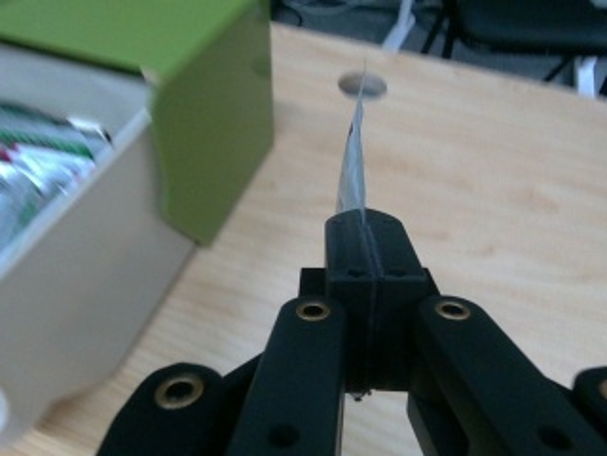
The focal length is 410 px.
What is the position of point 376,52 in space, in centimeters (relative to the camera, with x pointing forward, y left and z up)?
(46.0, -8.3, 19.8)

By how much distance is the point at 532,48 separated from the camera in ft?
2.920

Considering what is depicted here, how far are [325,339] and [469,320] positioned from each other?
0.025 metres

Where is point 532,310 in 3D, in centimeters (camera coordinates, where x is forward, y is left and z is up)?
(25.7, -14.6, -5.3)

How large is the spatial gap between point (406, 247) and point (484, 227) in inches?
9.36

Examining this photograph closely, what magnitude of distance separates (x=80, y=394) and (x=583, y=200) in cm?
37.1

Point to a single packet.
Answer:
(353, 160)

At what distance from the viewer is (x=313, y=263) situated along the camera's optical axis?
27.7 centimetres

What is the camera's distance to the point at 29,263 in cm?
14.8

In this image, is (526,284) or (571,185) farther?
(571,185)

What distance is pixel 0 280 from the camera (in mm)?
139

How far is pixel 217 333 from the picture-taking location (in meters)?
0.244

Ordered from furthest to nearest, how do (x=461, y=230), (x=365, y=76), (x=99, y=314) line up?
(x=365, y=76) > (x=461, y=230) > (x=99, y=314)

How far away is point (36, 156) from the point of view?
227mm

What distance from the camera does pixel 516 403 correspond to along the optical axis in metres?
0.051

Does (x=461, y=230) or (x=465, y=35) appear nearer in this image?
(x=461, y=230)

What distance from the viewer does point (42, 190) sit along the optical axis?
21.7cm

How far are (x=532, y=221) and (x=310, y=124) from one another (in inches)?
7.91
